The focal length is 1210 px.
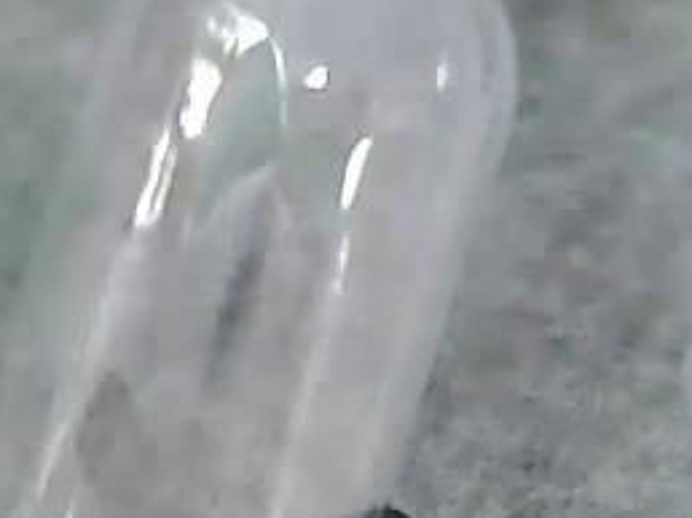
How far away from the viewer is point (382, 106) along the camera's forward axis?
13.8 cm

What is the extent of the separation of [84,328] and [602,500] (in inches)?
3.14

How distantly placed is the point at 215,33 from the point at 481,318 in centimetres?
5.4

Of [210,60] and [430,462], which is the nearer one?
[210,60]

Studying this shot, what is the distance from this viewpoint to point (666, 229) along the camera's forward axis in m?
0.17

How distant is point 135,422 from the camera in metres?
0.14

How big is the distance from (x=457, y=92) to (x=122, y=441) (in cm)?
5.5

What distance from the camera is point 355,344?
0.14 metres

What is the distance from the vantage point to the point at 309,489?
138 mm

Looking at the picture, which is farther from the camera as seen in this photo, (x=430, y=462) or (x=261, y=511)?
(x=430, y=462)

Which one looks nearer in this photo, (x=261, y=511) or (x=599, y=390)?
(x=261, y=511)

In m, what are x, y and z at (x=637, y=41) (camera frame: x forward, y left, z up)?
(0.170, -0.038, 0.028)

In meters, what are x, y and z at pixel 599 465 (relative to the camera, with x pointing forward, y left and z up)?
(0.173, -0.035, -0.029)

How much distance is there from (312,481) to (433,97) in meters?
0.04

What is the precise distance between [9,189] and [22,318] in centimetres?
1.6

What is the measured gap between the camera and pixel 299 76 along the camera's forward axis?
13.7cm

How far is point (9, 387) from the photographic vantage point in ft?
0.46

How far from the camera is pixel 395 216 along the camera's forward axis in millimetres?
140

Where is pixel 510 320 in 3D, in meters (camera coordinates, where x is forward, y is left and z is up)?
(0.167, -0.022, -0.008)

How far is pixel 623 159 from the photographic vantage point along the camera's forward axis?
0.558ft
